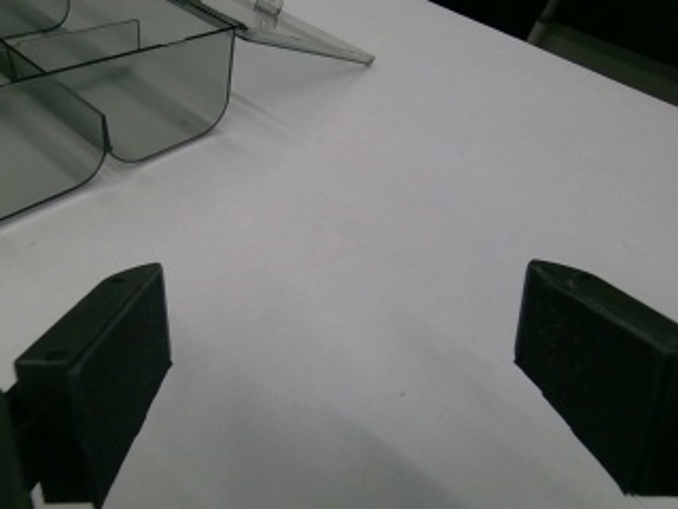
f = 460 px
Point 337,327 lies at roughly 14 cm from the camera.
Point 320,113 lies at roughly 23 cm from the camera.
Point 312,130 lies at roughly 22 cm from the camera.
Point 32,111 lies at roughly 13 cm from the camera.
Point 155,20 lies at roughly 20 cm from the camera.
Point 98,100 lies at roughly 14 cm from the camera.
